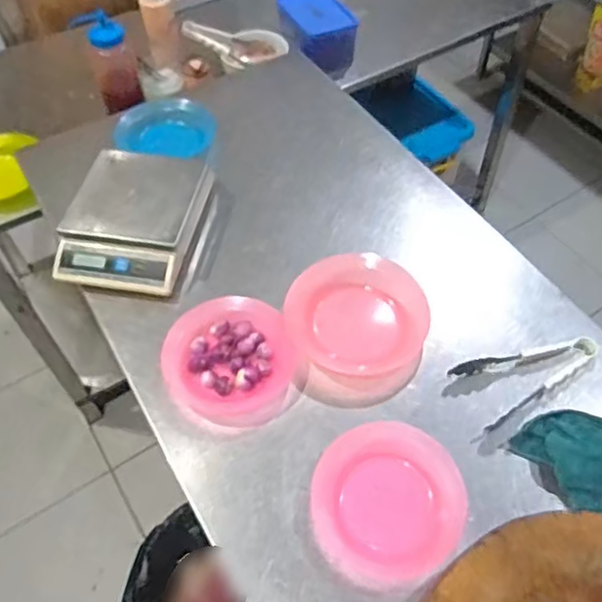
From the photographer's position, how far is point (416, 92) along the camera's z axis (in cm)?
177.7

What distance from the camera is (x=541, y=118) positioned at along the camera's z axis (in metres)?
2.244

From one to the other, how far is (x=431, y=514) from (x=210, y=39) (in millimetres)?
998

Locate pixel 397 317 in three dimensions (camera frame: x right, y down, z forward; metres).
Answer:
(0.130, 0.022, 0.817)

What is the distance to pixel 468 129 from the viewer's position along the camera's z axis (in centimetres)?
174.6

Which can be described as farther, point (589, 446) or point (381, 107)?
point (381, 107)

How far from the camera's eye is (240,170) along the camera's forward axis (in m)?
1.036

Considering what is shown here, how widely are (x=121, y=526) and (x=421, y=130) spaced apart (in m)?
1.320

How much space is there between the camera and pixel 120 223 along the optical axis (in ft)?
2.865

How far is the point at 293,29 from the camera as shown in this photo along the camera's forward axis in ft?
4.191

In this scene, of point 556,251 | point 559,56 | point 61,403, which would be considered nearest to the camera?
point 61,403

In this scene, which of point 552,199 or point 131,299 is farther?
point 552,199

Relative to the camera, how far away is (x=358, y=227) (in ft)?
3.116

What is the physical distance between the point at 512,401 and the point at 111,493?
3.711ft

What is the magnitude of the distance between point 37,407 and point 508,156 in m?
1.657

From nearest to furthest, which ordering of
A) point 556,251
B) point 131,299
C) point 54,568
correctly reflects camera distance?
1. point 131,299
2. point 54,568
3. point 556,251

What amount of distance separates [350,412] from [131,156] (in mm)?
518

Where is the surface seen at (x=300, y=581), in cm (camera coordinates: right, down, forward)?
(0.0, 30.3, 68.3)

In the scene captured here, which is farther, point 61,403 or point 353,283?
point 61,403

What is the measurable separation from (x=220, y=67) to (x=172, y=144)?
0.290 metres

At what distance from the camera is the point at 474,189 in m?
1.991

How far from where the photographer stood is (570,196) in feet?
6.652

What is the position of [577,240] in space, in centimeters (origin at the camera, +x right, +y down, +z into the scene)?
(91.1, -20.1, 196.5)
